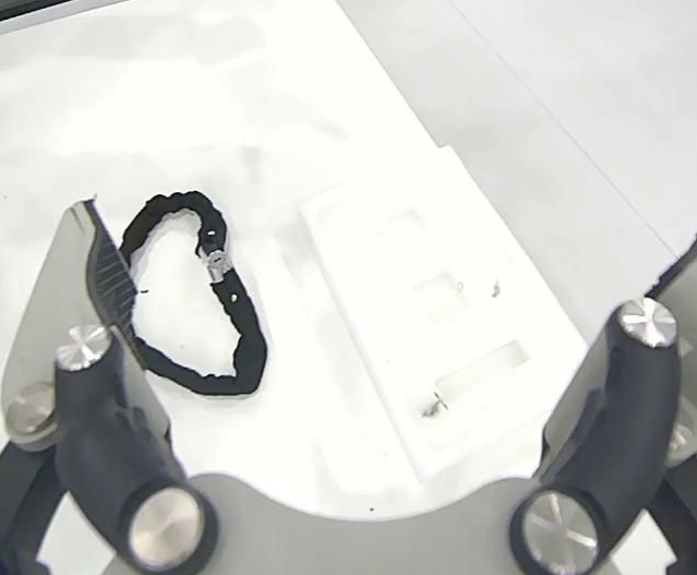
Query: How far back from the lens is pixel (87,196)? Reply in plain English.
Result: The estimated depth of pixel (87,196) from the camera is 627 mm.
Query: Along the viewing direction, how far away is pixel (142,128)? Reply in plain English.
Result: Pixel (142,128) appears at a camera distance of 665 mm.
Query: the depth at pixel (386,206)? Reply in plain English.
Result: The camera sees pixel (386,206) at a depth of 585 mm.
Query: What's the camera's distance to pixel (32,38)? Reply in plain English.
Result: In this image, the depth of pixel (32,38) is roughly 728 mm.
Query: How much distance separates the camera from pixel (107,38)? Reply in plain English.
Result: Seen from the camera, pixel (107,38) lies at a depth of 727 mm.
Query: Work out how far pixel (451,18) is from the camera's viewpoint. Reply in plain English.
Result: The scene depth at pixel (451,18) is 1500 mm.
Query: Camera-to-pixel (509,142) range? Reply in plain English.
Result: Measured from the camera, pixel (509,142) is 1340 mm away.
Query: What is the direct line distance between pixel (386,206) and pixel (509,142)? Reply in plain English.
Result: Measured in 3D, the distance from pixel (386,206) to pixel (509,142) is 896 mm.
